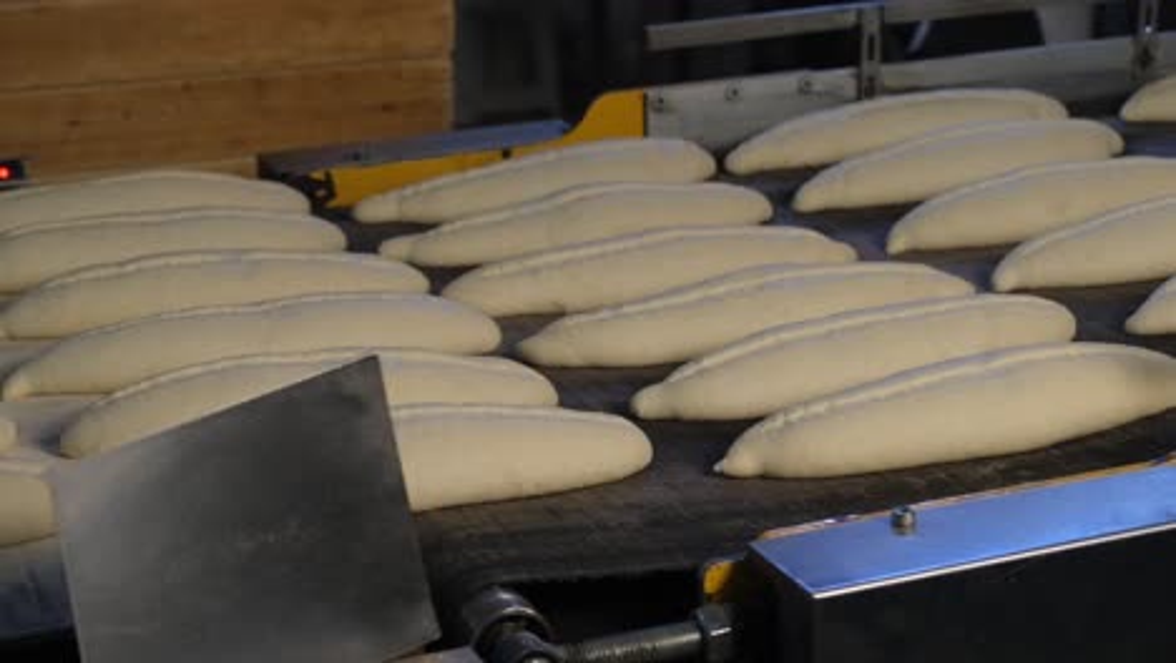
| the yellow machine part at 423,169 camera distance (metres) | 2.1 |
